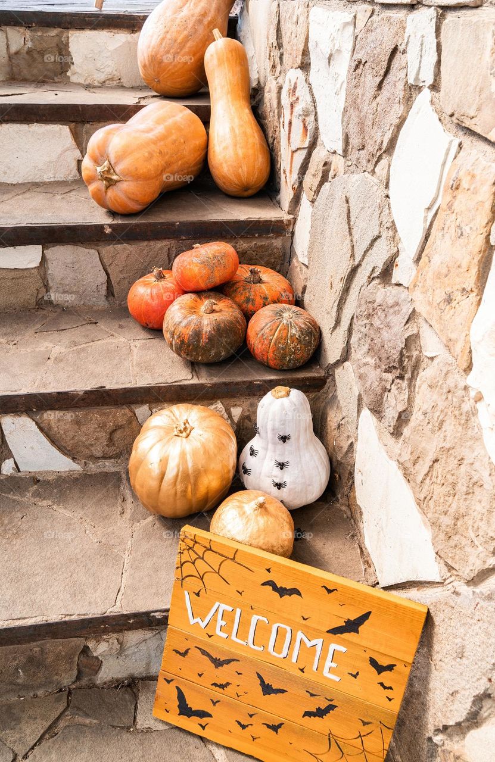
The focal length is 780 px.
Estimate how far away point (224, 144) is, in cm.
180.9
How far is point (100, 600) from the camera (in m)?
1.37
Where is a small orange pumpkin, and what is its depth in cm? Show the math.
Position in the image: (144, 157)
Edges: (89, 190), (202, 124)
Size in the image = √((202 − 89)² + (190 − 124)²) = 131 px
True size ≈ 28.9 cm
Distance = focal length × true size ÷ size in the image = 780 × 28.9 ÷ 131 = 172.1 cm
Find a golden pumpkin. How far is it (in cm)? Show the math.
Position in the image: (233, 122)
Edges: (217, 30), (244, 195)
Size in the image = √((244 − 217)² + (195 − 30)²) = 167 px
True size ≈ 39.0 cm
Distance = focal length × true size ÷ size in the image = 780 × 39.0 ÷ 167 = 182.2 cm
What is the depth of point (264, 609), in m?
1.26
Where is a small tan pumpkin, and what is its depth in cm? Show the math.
Position in the image: (182, 460)
Edges: (152, 512), (212, 410)
Size in the image = √((212 − 152)² + (512 − 410)²) = 118 px
True size ≈ 22.0 cm
Distance = focal length × true size ÷ size in the image = 780 × 22.0 ÷ 118 = 145.4 cm
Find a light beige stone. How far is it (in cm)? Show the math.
Position in the image: (345, 255)
Edges: (324, 364), (362, 174)
Size in the image = √((362 − 324)² + (364 − 174)²) = 194 px
True size ≈ 35.3 cm
Distance = focal length × true size ÷ size in the image = 780 × 35.3 ÷ 194 = 141.9 cm
